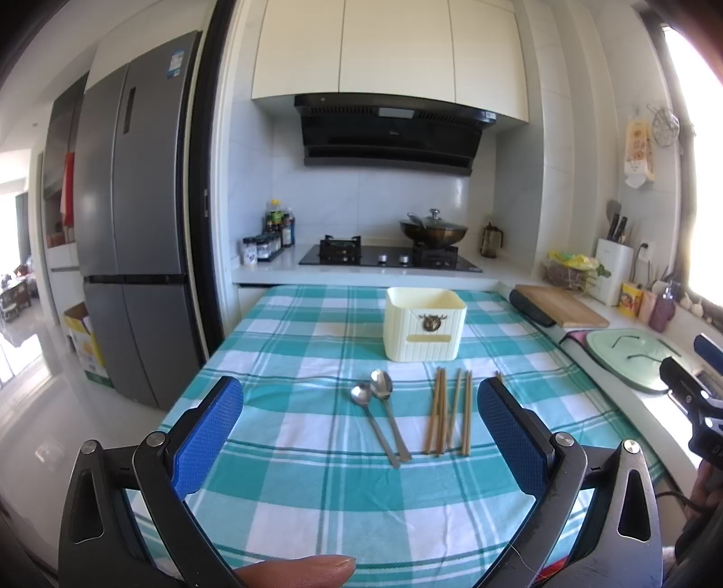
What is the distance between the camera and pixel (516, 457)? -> It's about 2.8 inches away.
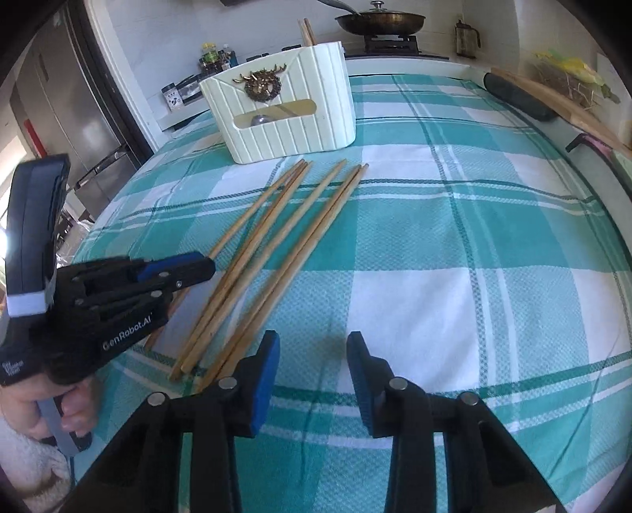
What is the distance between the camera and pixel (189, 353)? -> It's about 5.4 inches away.
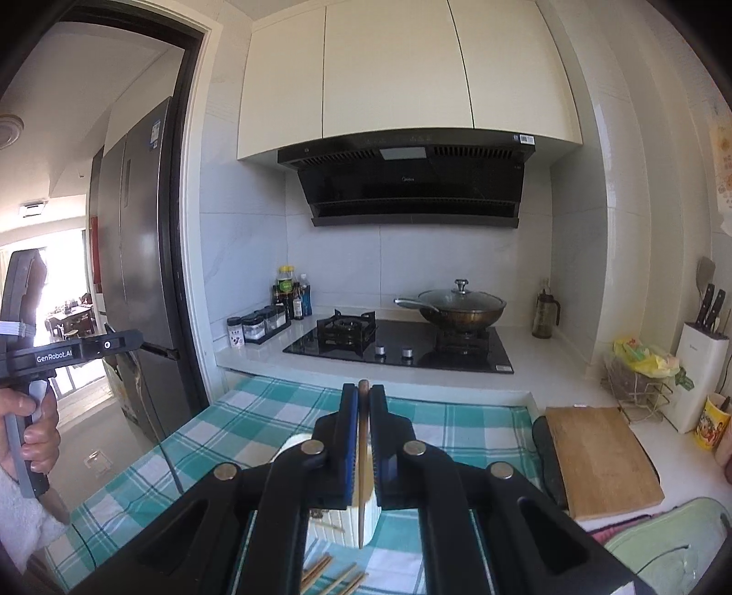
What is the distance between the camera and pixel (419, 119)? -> It's about 29.1 inches away.
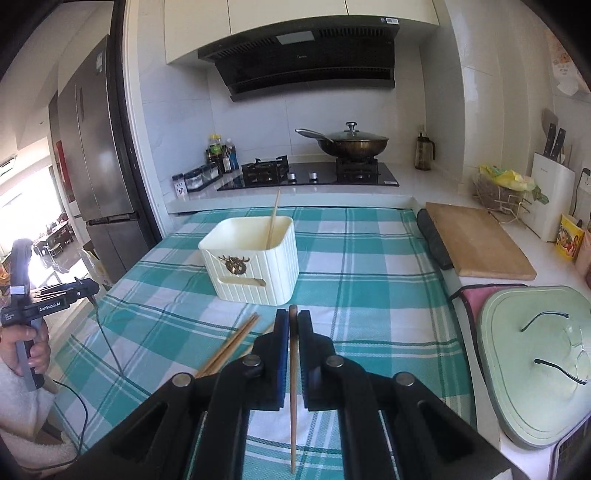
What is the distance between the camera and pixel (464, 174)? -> It's about 24.3 inches away.
